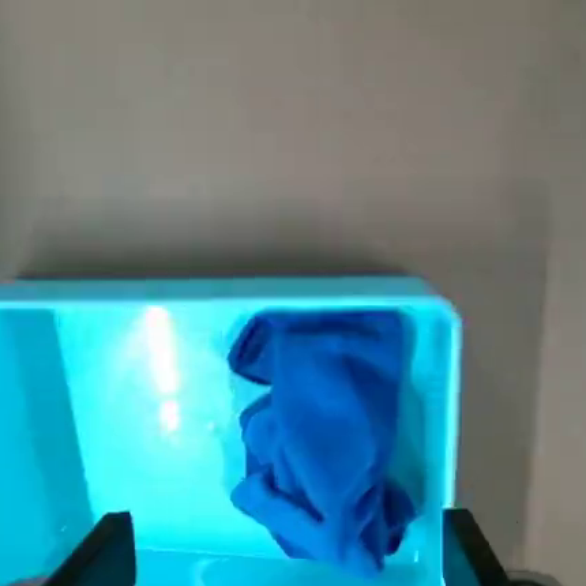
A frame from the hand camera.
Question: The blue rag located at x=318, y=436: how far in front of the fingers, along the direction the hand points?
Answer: Approx. 14.7 cm.

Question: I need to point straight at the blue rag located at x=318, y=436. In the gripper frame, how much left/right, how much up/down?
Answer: Right: 0.6 cm; down: 2.5 cm.

